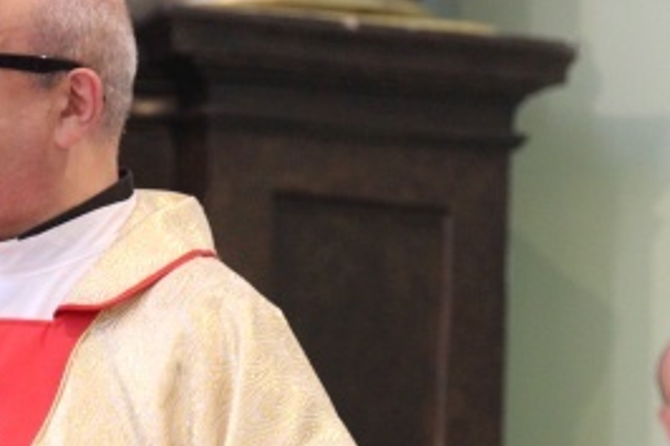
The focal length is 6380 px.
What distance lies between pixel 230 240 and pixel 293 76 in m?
0.39

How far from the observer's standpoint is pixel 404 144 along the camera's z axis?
1394 cm

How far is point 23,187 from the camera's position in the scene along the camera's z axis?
322 inches

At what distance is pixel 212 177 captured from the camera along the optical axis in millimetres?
13409

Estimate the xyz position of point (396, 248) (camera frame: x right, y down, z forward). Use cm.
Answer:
(14, 6, 1401)

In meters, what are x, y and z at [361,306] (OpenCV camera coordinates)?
(0.06, 0.18, 13.92)

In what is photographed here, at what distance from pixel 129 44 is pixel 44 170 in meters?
0.22

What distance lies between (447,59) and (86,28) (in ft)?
18.7

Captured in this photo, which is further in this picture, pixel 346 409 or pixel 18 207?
pixel 346 409

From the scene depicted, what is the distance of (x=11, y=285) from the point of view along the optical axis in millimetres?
8288

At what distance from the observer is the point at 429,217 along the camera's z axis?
14.1 metres

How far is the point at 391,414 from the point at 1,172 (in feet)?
19.1

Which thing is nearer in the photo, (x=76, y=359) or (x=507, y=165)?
(x=76, y=359)

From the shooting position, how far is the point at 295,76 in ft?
44.6

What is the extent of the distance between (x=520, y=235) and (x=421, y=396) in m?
1.80

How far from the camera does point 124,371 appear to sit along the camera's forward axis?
795 cm

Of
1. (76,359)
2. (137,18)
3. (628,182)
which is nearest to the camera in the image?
(76,359)

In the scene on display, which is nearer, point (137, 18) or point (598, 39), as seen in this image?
point (137, 18)

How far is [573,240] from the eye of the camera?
1571cm

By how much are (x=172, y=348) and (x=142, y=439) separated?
15 cm

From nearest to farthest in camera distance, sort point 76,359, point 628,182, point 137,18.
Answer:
point 76,359 → point 137,18 → point 628,182

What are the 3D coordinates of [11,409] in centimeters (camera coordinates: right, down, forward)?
(-41, 24, 804)

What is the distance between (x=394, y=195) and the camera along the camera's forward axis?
548 inches
